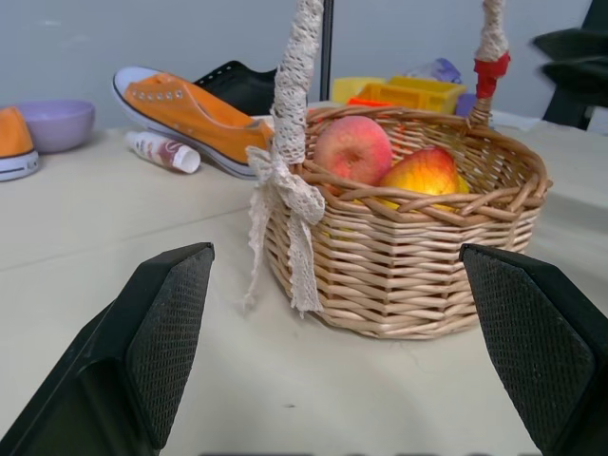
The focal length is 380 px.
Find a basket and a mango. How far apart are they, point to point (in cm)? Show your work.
Basket: pixel (409, 275), depth ≈ 21.1 cm
Mango: pixel (425, 172), depth ≈ 23.5 cm
Difference in the image plane ≈ 6.4 cm
Depth difference = 23.5 - 21.1 = 2.4 cm
Total distance = √(difference in the image plane² + depth difference²) = √(6.4² + 2.4²) = 6.8 cm
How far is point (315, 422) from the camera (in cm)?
18.6
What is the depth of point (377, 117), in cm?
34.7
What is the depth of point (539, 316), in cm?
7.0
